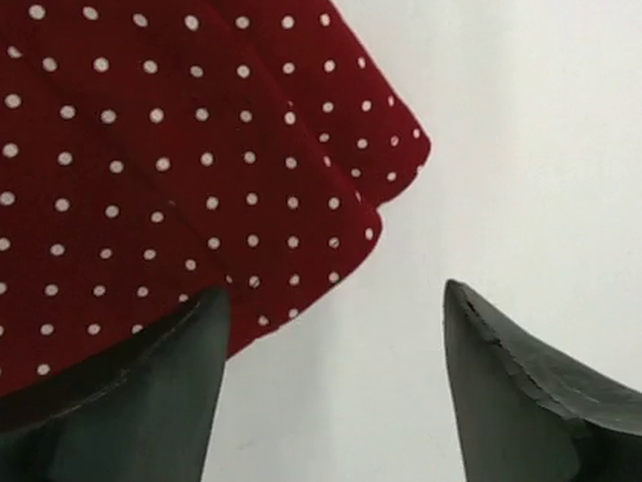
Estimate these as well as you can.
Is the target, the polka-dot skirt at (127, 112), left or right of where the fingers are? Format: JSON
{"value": "left"}

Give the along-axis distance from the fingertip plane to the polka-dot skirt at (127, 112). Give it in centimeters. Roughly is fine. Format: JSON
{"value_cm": 4}

